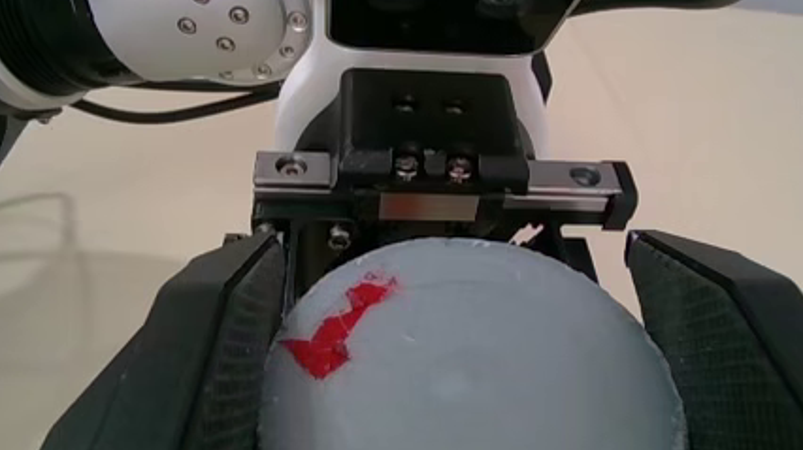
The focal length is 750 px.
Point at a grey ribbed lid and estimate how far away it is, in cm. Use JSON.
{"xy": [475, 439], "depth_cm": 7.7}
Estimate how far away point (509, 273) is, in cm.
9.5
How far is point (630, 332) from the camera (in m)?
0.090
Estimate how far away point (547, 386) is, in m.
0.082
